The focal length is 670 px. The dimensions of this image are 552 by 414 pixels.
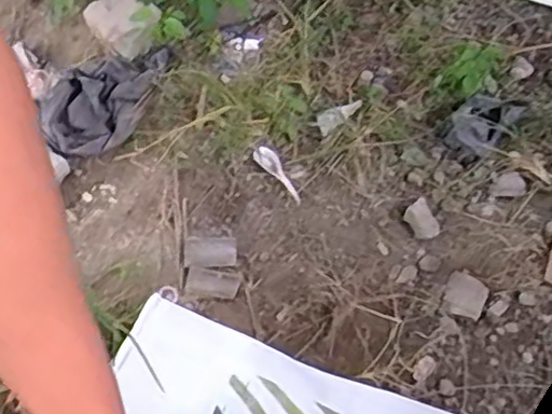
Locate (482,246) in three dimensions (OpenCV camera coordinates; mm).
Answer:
(301, 57, 993)

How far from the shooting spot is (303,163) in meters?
1.056

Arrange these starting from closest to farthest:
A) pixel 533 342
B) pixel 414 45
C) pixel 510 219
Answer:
pixel 533 342, pixel 510 219, pixel 414 45

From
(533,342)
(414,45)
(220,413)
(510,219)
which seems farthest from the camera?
(414,45)

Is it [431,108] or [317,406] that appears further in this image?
[431,108]

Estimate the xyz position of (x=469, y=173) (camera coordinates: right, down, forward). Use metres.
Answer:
(0.297, -0.052, 1.045)

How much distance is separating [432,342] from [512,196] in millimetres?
279

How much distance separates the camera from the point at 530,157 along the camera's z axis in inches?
40.88

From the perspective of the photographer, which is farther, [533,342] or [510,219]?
[510,219]

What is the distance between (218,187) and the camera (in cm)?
102.7

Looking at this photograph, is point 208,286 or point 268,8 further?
point 268,8

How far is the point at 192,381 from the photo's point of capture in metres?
0.809

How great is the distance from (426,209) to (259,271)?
0.261 m

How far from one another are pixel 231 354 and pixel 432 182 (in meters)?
0.423

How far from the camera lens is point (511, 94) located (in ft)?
3.586

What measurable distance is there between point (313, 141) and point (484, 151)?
263mm

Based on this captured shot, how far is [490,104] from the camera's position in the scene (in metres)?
1.052

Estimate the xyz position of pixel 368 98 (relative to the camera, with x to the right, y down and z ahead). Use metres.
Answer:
(0.153, -0.180, 1.122)

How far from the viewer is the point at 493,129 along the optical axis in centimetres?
104.0

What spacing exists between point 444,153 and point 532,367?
0.347 m

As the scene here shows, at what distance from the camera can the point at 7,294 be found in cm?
27.8

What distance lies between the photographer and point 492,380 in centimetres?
87.1

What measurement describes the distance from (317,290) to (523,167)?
14.82 inches
